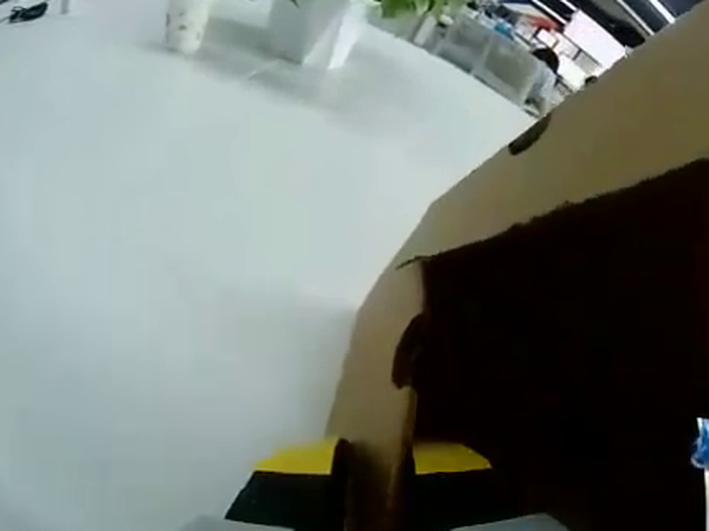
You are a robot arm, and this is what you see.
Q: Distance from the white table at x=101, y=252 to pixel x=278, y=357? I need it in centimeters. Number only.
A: 12.7
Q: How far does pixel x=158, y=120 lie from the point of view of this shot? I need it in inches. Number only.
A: 10.2
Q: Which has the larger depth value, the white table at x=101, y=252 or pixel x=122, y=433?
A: white table at x=101, y=252
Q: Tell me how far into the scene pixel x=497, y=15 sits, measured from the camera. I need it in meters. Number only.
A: 4.418
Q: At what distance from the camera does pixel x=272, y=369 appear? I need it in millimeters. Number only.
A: 173
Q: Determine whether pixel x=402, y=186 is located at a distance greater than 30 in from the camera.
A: nope
